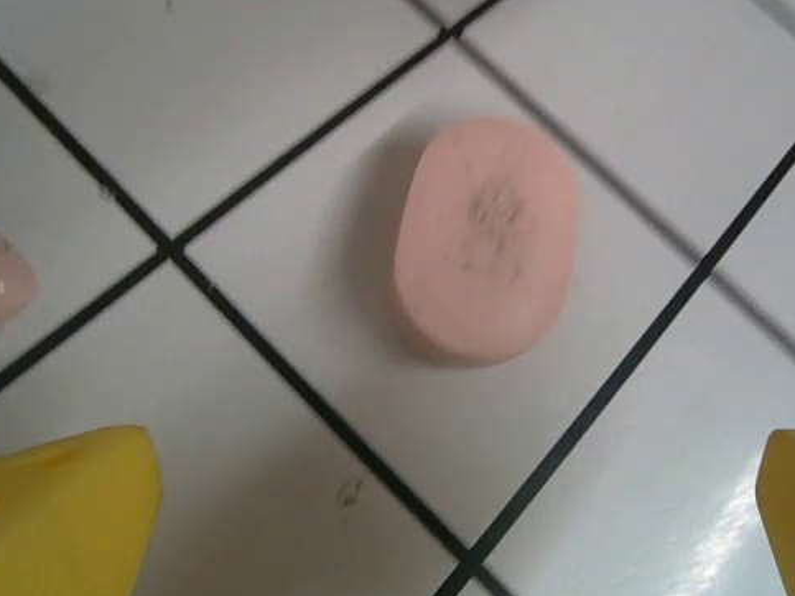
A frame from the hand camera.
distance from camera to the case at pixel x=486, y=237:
5.8 inches.
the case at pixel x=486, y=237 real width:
1.7 inches.
